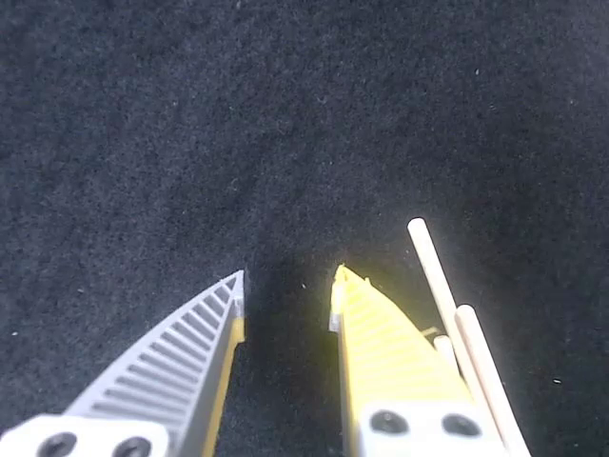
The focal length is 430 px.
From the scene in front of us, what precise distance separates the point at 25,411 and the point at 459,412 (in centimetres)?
12.6

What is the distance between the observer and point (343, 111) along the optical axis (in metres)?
0.143

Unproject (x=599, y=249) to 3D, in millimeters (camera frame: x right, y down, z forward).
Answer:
(105, 9, 149)

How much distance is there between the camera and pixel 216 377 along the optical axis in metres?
0.095

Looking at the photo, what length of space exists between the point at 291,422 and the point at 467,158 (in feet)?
0.342

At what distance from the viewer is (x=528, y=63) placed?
5.87 inches

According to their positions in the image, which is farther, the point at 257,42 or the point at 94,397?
the point at 257,42

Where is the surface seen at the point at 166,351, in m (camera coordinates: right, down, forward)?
(-0.027, 0.027, 0.092)

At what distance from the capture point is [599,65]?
15.1 cm

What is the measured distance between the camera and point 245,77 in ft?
0.458

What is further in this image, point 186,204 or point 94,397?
point 186,204

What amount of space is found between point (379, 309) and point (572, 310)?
0.083 meters

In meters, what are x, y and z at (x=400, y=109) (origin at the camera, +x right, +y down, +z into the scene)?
(0.035, -0.038, 0.145)

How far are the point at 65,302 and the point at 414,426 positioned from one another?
0.109 meters

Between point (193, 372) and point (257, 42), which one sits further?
point (257, 42)

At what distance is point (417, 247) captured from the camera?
14.4cm

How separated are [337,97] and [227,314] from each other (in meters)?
0.079

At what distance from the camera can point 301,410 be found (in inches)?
5.47

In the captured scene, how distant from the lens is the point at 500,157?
147mm

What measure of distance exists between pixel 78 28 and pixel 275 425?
139 millimetres

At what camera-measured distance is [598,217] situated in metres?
0.149
